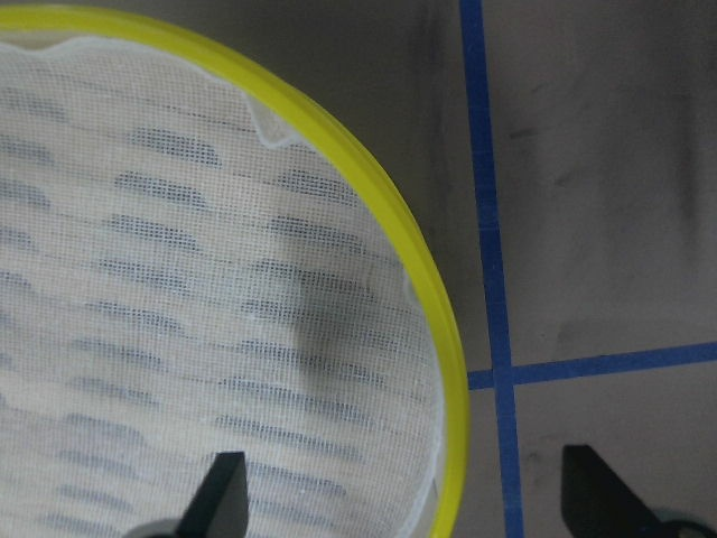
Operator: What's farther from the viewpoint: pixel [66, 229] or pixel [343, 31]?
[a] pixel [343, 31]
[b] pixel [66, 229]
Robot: [a] pixel [343, 31]
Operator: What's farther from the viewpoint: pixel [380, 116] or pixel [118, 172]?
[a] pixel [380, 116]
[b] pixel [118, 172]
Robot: [a] pixel [380, 116]
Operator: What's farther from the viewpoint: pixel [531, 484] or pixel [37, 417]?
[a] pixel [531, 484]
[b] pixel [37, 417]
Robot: [a] pixel [531, 484]
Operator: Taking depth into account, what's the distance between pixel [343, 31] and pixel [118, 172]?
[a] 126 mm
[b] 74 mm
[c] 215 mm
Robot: [a] 126 mm
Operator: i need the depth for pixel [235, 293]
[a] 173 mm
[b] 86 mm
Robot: [a] 173 mm
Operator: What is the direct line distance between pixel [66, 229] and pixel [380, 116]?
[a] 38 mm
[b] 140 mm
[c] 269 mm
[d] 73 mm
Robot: [b] 140 mm
